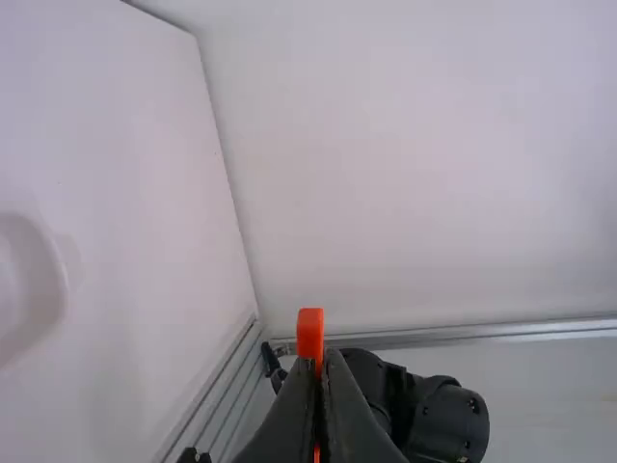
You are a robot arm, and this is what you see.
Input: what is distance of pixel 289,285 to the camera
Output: 0.976 m.
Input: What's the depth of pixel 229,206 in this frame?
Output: 0.913 m.
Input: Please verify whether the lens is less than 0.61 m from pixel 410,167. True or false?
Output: False.
